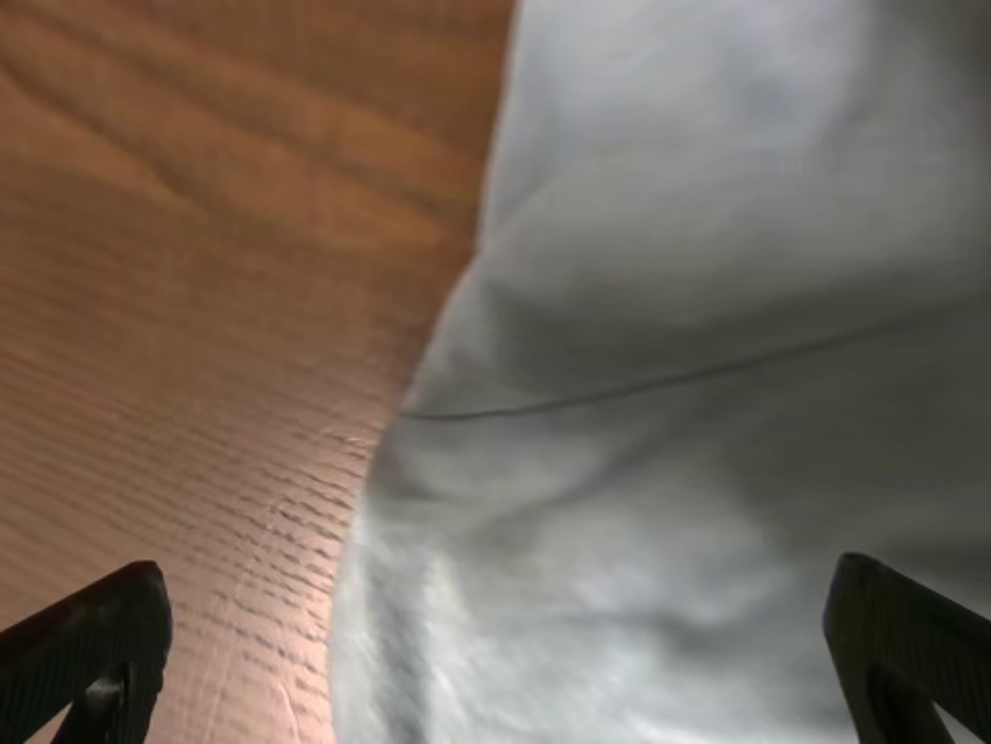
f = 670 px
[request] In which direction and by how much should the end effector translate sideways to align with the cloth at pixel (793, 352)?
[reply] Right 56 millimeters.
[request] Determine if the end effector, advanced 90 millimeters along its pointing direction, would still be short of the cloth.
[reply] No.
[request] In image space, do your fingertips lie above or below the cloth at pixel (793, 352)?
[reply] Below.
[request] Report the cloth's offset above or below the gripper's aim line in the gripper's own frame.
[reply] Up 23 millimeters.
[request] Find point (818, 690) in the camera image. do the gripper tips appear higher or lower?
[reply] Higher.
